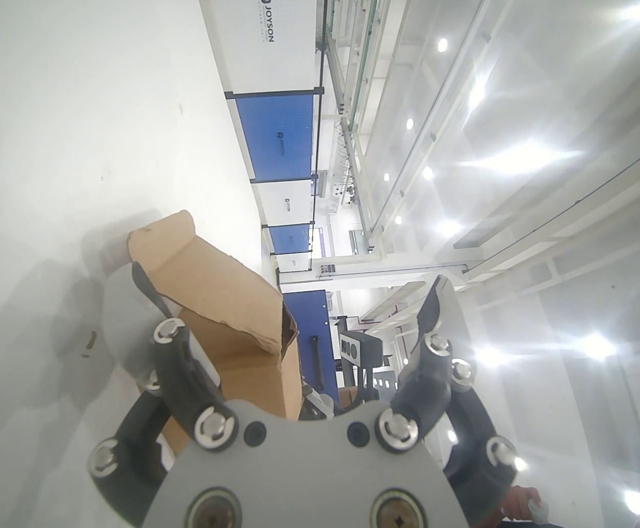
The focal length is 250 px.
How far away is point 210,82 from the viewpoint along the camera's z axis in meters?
0.309

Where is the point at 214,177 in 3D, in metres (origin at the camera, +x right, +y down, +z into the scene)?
(-0.140, -0.116, 0.318)

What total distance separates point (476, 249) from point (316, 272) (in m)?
3.733

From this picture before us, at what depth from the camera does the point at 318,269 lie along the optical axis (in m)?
6.248

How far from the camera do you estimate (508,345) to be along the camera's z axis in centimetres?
480.1

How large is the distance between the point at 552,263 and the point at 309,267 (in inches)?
186.02

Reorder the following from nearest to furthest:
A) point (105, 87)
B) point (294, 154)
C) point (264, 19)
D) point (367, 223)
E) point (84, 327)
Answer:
point (84, 327), point (105, 87), point (264, 19), point (294, 154), point (367, 223)

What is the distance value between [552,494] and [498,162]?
5.574 metres

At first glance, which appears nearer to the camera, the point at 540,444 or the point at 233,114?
the point at 233,114

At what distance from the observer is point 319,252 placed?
6.751 meters

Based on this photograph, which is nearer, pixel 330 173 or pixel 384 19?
pixel 384 19

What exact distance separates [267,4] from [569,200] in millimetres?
4669

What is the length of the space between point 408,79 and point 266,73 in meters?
3.903

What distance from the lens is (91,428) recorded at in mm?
92

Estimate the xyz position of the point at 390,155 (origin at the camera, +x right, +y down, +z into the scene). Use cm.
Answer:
(170.1, -262.6, 592.3)

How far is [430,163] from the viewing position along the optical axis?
16.246 ft

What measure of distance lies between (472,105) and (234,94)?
3640 mm

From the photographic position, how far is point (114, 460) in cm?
5.8

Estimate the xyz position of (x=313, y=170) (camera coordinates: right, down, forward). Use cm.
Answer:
(-10.3, -145.9, 378.8)

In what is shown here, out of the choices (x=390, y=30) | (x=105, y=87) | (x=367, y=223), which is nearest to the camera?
(x=105, y=87)

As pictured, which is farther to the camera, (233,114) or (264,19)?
(233,114)

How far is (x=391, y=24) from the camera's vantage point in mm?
4362

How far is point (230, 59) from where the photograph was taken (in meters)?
2.344
